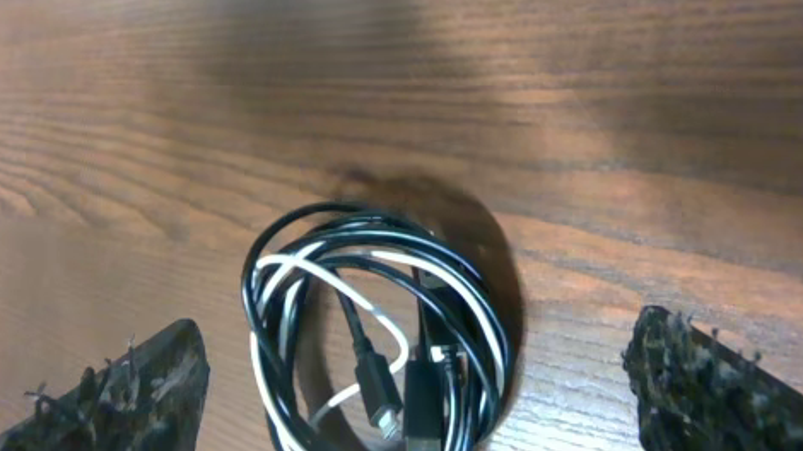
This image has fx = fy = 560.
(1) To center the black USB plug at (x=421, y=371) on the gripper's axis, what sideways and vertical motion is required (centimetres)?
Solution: 0.6 right, then 8.0 down
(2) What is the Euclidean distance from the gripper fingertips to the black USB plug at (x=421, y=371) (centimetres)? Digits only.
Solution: 11.5
